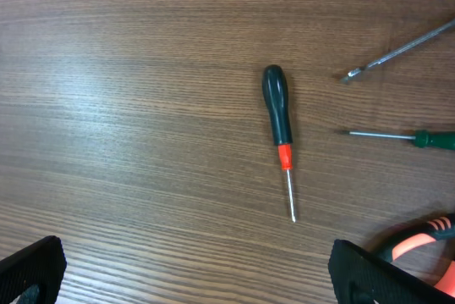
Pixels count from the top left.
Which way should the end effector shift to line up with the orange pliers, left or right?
It's right for the orange pliers.
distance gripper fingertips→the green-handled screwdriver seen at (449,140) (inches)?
That's about 9.9 in.
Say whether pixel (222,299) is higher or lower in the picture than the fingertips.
Pixel (222,299) is lower in the picture.
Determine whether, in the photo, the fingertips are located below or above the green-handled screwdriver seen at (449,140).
The fingertips appear below the green-handled screwdriver seen at (449,140) in the photo.
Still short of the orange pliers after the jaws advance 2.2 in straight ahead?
Yes
